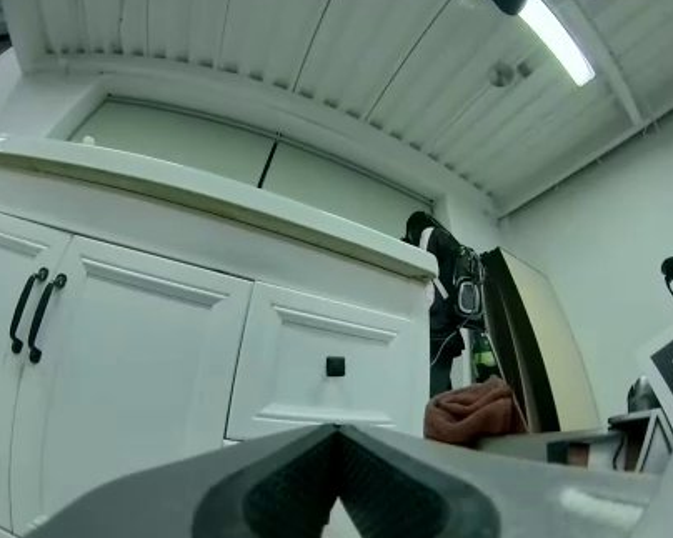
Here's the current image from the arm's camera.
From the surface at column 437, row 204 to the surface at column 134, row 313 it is 2.78 metres.
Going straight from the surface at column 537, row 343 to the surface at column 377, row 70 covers 2.38 metres.
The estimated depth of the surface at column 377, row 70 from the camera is 1.80 metres.
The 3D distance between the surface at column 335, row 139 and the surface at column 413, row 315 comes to 2.17 metres.
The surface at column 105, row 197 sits 0.31 metres from the camera.
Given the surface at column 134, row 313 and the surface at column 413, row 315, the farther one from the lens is the surface at column 413, row 315.
